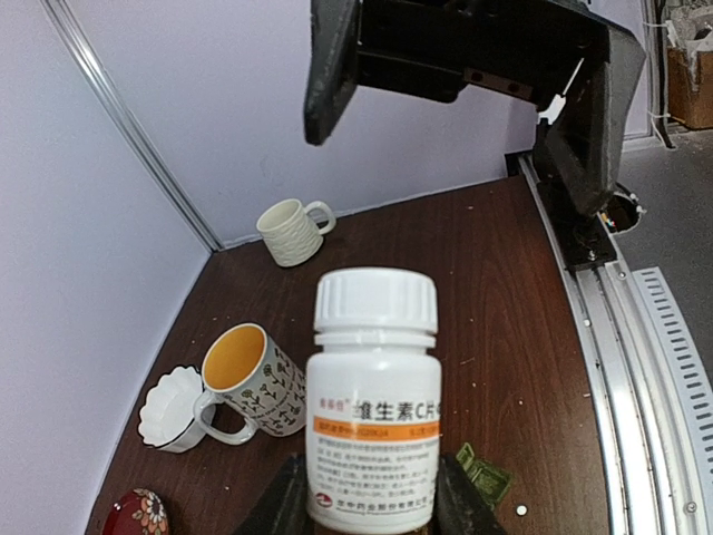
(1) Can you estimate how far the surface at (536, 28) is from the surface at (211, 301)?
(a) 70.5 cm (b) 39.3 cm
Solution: a
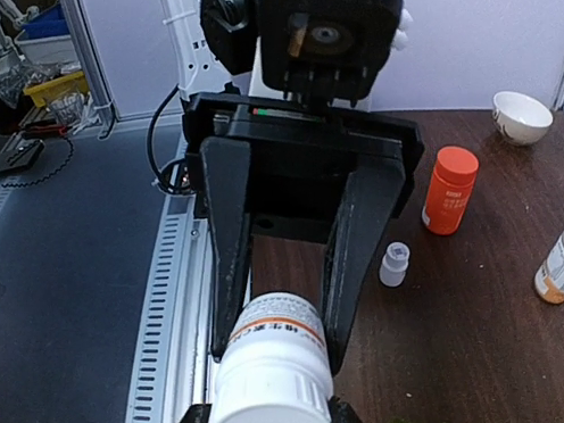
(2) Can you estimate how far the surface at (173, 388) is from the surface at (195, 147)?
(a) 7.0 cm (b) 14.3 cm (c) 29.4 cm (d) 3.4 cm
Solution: c
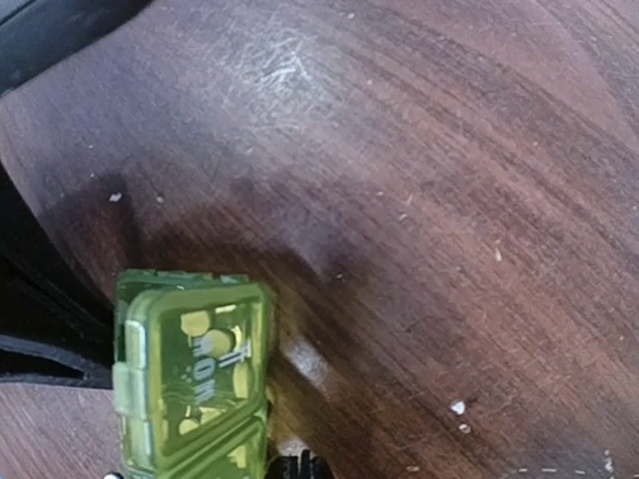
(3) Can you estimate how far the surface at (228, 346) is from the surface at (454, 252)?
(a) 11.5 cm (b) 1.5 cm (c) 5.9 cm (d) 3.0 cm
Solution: c
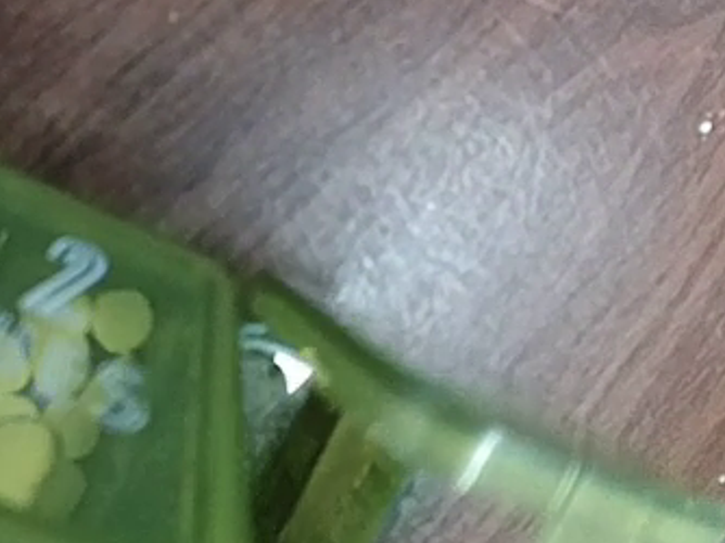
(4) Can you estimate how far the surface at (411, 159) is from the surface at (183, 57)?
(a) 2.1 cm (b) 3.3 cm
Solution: b
